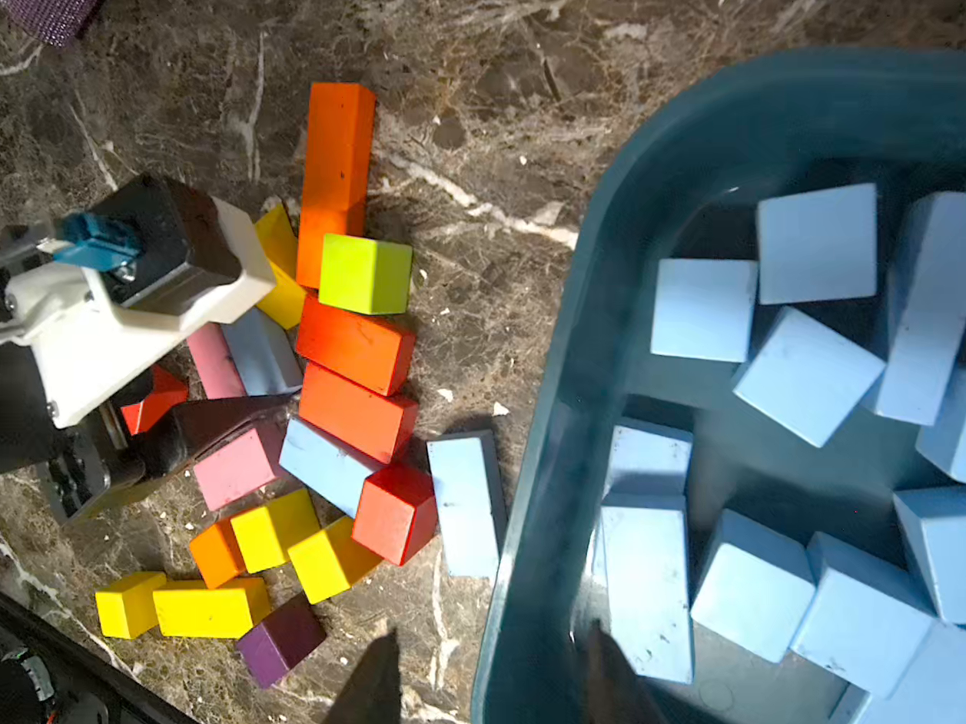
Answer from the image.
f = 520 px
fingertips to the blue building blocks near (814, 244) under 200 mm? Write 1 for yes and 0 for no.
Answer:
1
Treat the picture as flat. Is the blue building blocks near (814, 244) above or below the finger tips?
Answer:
The blue building blocks near (814, 244) appears above the finger tips in the picture.
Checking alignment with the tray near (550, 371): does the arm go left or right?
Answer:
It's right for the tray near (550, 371).
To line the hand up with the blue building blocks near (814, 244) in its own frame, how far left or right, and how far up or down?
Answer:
It's 3.8 in right and 1.9 in up in the gripper's frame.
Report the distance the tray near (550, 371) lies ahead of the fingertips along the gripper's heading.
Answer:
Around 3.0 in forward.
